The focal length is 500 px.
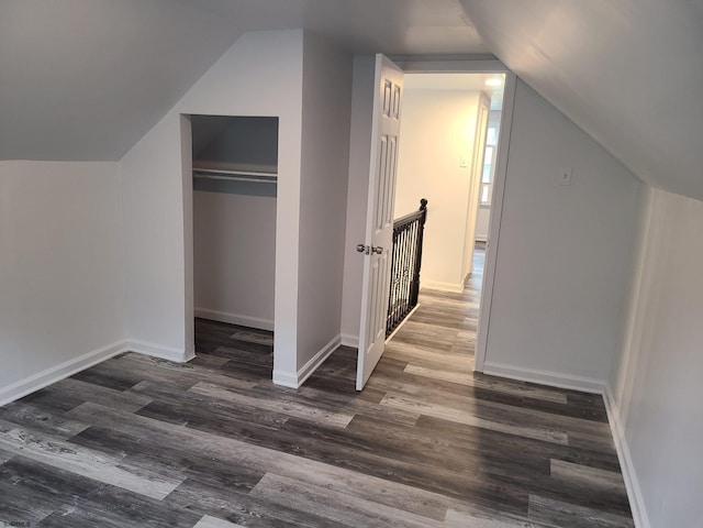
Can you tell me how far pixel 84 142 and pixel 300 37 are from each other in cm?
139

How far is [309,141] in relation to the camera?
2990 millimetres

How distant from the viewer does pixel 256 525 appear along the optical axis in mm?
2033

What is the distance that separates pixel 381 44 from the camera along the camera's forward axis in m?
3.13

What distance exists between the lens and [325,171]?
3.27 meters

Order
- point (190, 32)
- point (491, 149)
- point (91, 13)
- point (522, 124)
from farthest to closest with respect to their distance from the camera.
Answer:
1. point (491, 149)
2. point (522, 124)
3. point (190, 32)
4. point (91, 13)

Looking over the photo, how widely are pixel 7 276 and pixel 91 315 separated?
0.64 m

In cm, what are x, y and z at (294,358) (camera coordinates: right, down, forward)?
(-36, 59, 319)

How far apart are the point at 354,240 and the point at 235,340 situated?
47.7 inches

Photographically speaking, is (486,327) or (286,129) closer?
(286,129)

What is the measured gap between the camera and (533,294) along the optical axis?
10.9ft

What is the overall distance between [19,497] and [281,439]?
116cm

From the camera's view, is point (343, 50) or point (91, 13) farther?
point (343, 50)

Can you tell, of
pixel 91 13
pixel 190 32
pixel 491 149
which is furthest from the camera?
pixel 491 149

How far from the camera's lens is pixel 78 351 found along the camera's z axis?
10.7ft

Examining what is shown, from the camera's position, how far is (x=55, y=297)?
305cm

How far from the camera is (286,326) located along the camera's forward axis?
3166 mm

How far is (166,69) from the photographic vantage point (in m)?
2.79

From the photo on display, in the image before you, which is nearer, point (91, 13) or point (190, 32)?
point (91, 13)

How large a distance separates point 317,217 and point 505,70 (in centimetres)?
150

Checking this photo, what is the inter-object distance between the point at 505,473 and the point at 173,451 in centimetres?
163

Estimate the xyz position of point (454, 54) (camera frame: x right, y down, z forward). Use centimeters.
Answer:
(68, -138, 331)

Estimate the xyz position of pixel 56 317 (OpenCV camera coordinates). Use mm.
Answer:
(-1796, 324, 3064)
